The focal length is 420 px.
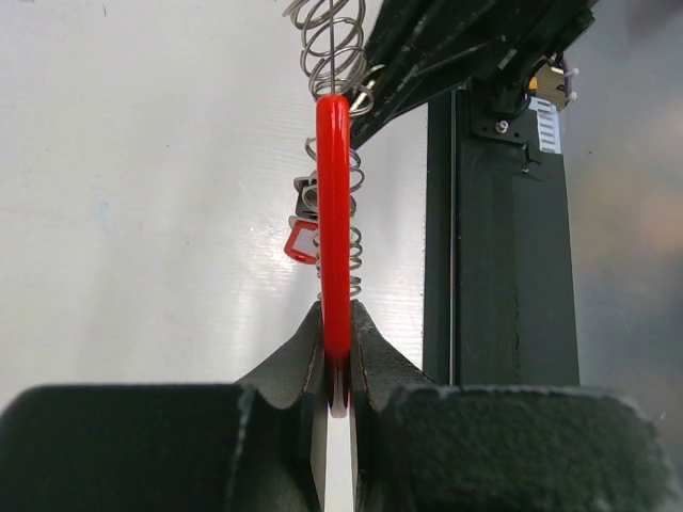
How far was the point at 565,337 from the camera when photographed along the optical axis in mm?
422

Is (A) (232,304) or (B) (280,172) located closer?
(A) (232,304)

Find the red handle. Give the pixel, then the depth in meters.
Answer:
(334, 213), 0.086 meters

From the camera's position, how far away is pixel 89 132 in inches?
14.85

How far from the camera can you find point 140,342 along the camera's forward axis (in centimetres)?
34.1

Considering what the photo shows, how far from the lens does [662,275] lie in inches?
18.42

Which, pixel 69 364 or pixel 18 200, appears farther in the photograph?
pixel 18 200

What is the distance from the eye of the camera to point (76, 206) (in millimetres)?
358

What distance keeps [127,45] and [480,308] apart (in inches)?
17.09

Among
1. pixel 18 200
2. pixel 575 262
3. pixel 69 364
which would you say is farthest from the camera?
pixel 575 262

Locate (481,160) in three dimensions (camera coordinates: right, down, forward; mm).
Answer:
(151, -112, 458)

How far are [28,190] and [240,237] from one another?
0.596 ft

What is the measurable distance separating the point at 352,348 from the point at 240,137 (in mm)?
353

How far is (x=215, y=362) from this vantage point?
1.148 ft

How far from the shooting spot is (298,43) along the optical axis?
44.9 centimetres

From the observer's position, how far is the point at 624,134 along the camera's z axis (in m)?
0.510

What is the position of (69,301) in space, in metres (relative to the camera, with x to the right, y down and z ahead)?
(-0.223, 0.032, 0.338)

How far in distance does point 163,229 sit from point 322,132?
328 millimetres
